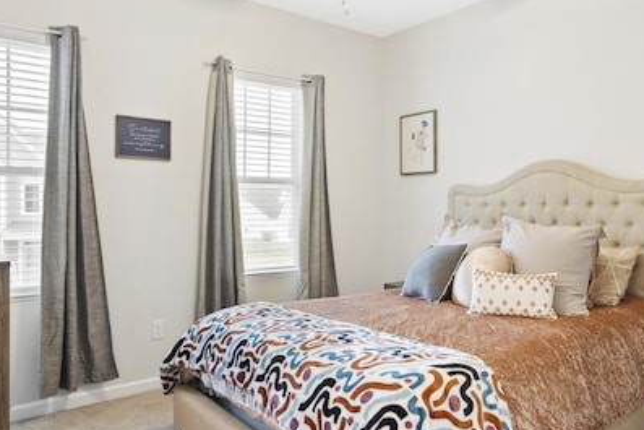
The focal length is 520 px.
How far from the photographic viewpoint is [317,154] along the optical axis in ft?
13.7

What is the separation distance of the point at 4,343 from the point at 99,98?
6.66ft

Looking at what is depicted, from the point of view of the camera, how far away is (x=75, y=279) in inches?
127

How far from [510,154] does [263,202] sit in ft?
6.17

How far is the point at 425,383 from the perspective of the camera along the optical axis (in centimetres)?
150

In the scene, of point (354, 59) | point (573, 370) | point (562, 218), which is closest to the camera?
point (573, 370)

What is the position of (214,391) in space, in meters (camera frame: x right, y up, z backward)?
(-0.45, -0.77, -2.32)

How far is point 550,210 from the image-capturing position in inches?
126

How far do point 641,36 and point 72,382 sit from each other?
12.7 feet

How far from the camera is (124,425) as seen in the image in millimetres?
3013

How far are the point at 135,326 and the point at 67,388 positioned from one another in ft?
1.67

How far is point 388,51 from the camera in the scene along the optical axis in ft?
15.2

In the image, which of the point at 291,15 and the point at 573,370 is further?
the point at 291,15

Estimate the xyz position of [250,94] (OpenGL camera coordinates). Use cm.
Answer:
(-52, 91, -399)

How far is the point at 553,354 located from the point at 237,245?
2.37 meters

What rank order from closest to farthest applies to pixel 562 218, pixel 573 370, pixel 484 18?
pixel 573 370
pixel 562 218
pixel 484 18

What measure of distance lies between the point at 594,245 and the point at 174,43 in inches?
117

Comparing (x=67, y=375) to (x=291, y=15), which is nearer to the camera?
(x=67, y=375)

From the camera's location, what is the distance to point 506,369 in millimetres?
1763

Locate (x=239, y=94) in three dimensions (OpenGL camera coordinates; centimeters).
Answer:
(-60, 89, -395)

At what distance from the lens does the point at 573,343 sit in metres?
2.03

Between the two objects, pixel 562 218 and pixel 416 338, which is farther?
pixel 562 218

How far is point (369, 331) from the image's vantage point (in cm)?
213
